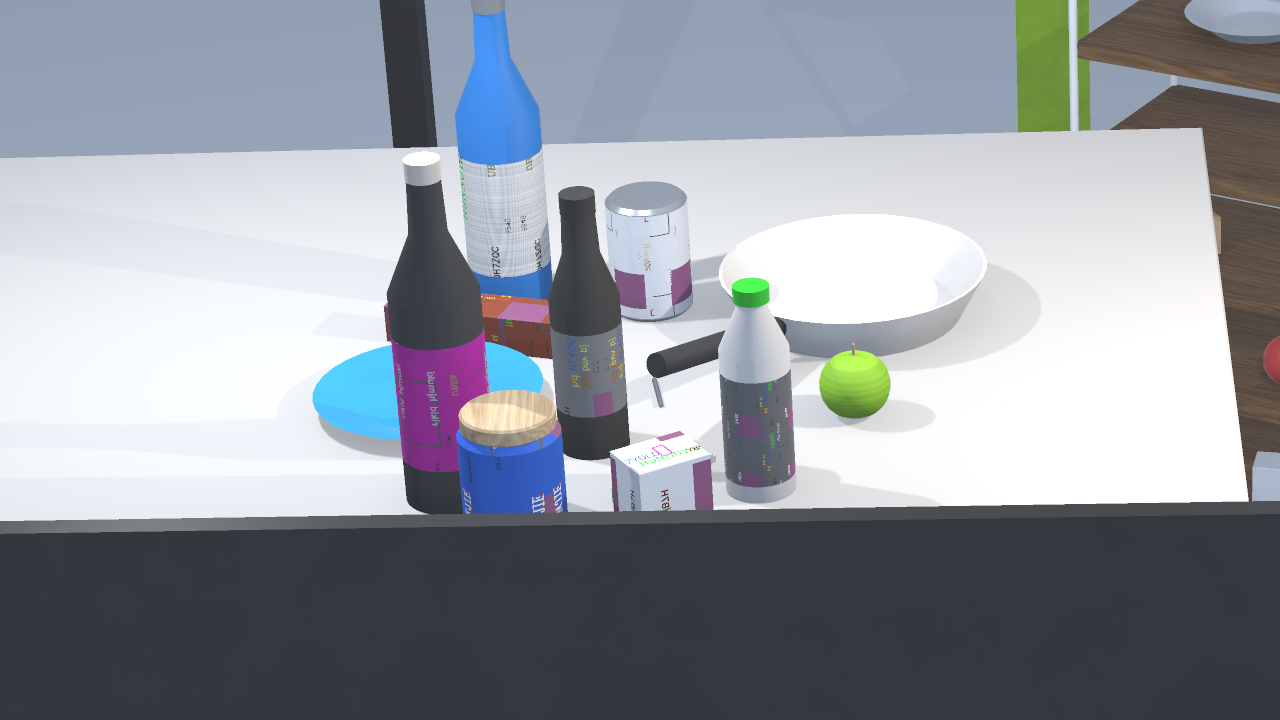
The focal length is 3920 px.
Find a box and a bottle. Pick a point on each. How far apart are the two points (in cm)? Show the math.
Box: at (662, 475), depth ≈ 311.2 cm
Bottle: at (756, 399), depth ≈ 315.9 cm
Difference across the image ≈ 9.7 cm
Depth difference = 315.9 − 311.2 = 4.7 cm
Distance = √(difference across the image² + depth difference²) = √(9.7² + 4.7²) = 10.8 cm
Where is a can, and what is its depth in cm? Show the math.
Position in the image: (649, 250)
Edges: (644, 181), (653, 321)
Size in pixels = √((653 − 644)² + (321 − 181)²) = 140 px
True size ≈ 12.6 cm
Depth = focal length × true size / size in pixels = 3920 × 12.6 / 140 = 352.8 cm
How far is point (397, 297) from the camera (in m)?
3.147
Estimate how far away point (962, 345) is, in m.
3.448
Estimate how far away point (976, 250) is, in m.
3.525
